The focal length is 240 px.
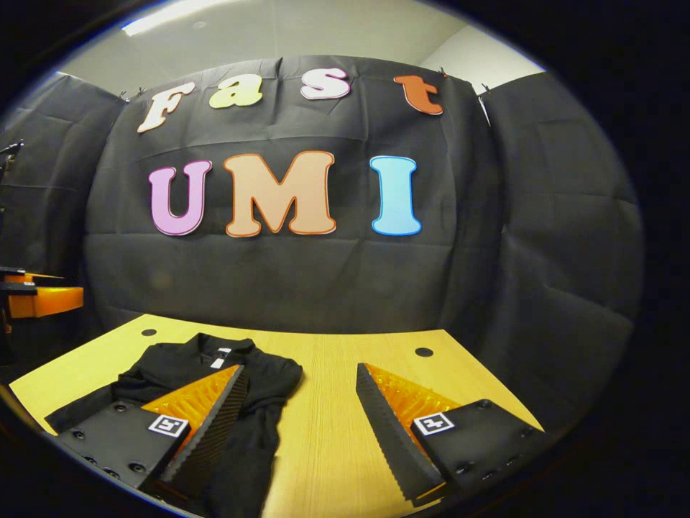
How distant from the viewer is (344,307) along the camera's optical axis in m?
0.753

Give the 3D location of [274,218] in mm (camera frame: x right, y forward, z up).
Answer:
(-211, 694, 146)

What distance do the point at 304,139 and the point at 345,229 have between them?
36.7cm

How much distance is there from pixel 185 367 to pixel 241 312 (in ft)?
1.118

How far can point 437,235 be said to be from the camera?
76.1 centimetres

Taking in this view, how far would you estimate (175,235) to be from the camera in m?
0.650

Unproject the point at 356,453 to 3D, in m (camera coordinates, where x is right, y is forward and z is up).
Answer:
(0.041, 0.240, -0.326)

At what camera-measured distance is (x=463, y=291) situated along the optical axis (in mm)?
809

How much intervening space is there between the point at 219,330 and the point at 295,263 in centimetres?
35.3

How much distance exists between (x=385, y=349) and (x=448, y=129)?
0.911 m

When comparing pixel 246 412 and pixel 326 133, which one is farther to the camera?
pixel 326 133

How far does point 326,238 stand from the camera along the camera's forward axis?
722mm

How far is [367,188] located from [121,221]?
0.924 m

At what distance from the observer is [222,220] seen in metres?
0.672

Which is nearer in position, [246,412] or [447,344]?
[246,412]

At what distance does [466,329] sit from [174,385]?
3.261 ft

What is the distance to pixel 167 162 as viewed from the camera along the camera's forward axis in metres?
0.613

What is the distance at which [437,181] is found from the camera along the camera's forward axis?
745 mm

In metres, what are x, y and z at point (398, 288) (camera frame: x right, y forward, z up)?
(0.180, 0.768, -0.104)

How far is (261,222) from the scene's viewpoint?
0.691m

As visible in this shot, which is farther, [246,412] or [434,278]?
[434,278]
